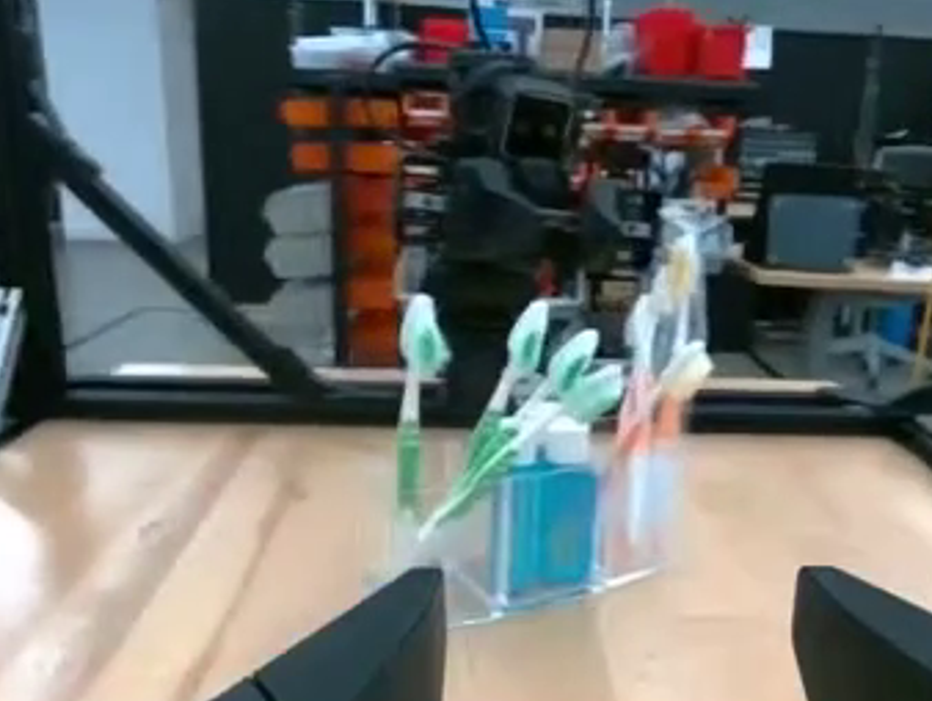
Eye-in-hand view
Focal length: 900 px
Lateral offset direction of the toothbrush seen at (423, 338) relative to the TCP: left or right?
left
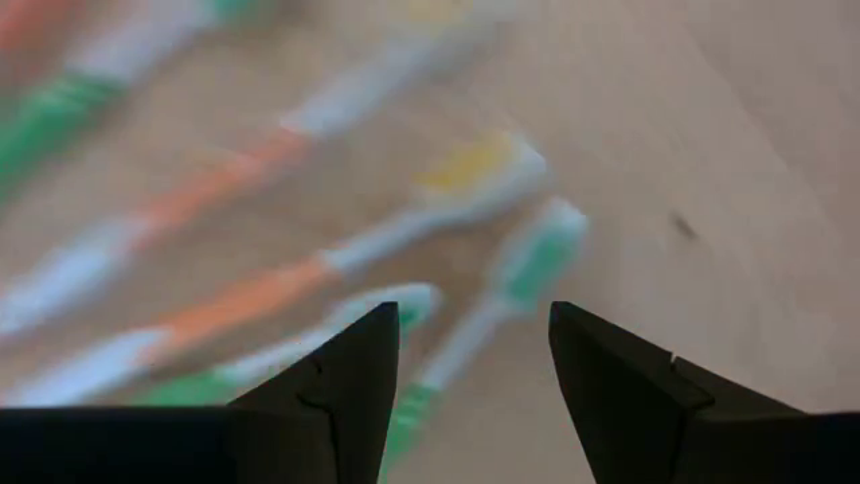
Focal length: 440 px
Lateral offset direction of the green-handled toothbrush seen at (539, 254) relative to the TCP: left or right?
right
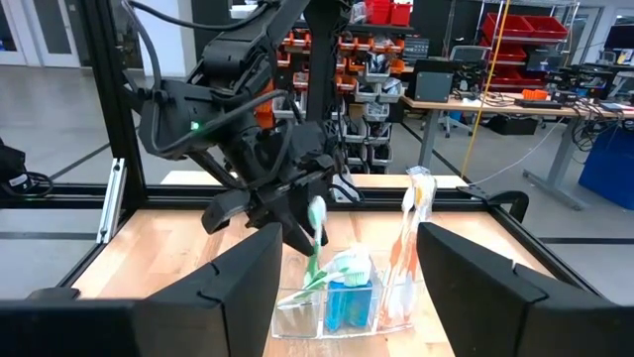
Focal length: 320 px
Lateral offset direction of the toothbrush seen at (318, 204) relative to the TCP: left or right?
left
